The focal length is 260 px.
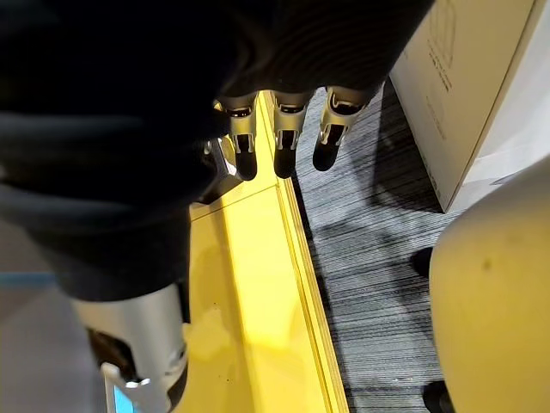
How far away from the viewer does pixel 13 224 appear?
47mm

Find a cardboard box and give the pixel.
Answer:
(473, 77)

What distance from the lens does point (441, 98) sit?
11.53 inches

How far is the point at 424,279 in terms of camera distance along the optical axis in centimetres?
50.9

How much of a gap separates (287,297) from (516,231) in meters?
0.35

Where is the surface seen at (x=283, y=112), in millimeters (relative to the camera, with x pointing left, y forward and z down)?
(-7, 121, -48)

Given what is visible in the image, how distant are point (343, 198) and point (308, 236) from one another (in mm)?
120

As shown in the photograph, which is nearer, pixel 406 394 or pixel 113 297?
pixel 113 297

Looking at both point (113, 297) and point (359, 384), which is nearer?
point (113, 297)

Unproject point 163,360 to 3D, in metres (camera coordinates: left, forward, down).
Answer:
(0.028, 0.069, 0.038)

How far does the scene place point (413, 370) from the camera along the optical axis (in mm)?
504

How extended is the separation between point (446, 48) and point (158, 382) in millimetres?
326

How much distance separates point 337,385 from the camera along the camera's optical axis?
41.4 cm

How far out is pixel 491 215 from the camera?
12.8cm

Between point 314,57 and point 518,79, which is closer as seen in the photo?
point 314,57

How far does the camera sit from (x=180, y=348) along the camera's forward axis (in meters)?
0.07

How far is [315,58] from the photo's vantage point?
6.3 centimetres

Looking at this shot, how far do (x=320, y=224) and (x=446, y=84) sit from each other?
389 mm
